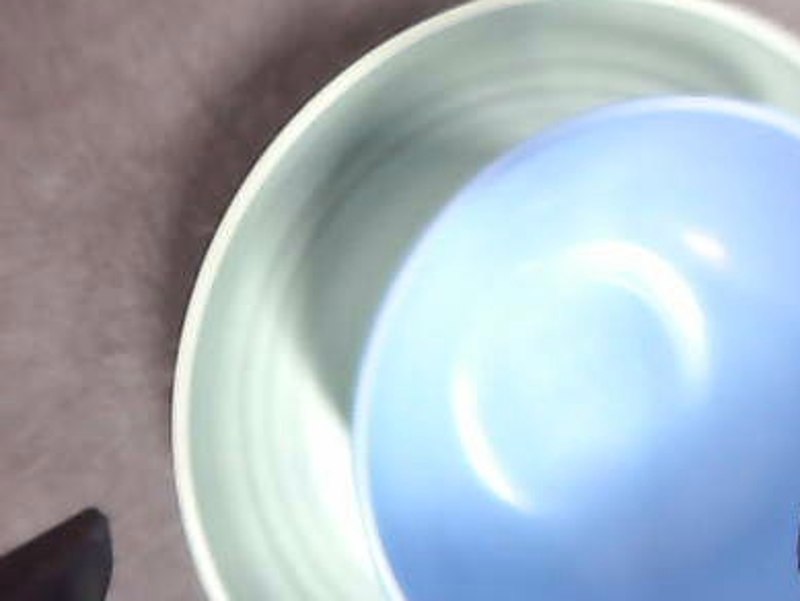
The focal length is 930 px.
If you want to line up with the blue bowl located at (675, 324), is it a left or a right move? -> right
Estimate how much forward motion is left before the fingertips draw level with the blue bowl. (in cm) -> around 12.7 cm
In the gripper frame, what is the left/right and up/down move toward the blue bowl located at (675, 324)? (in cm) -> right: 5.7 cm, then down: 2.1 cm
